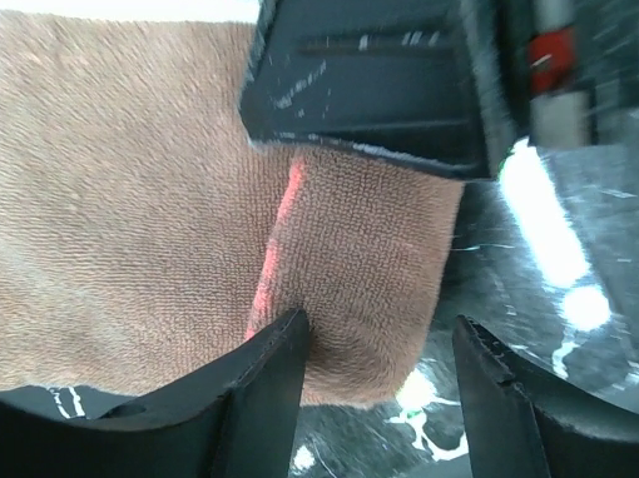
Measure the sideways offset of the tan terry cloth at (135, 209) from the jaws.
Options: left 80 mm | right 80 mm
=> left 80 mm
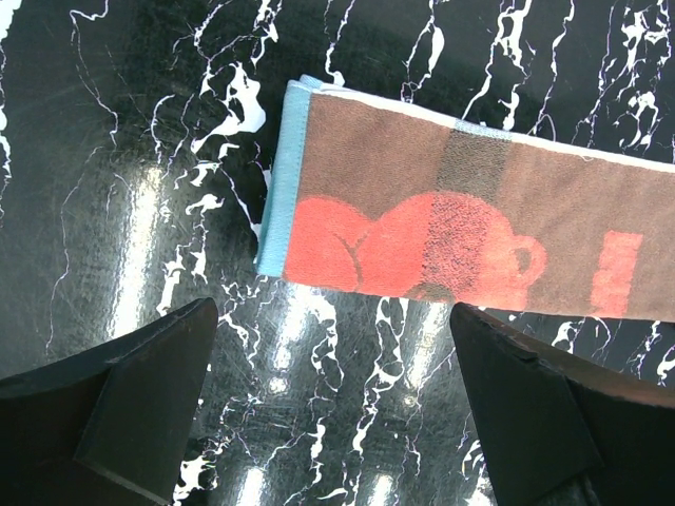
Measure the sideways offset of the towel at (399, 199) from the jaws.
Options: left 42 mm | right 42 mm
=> right 42 mm
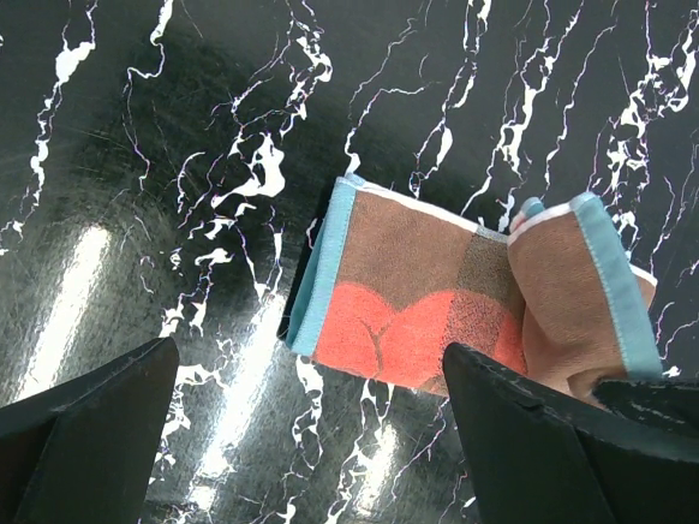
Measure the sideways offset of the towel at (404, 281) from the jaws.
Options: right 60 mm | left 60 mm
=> right 60 mm
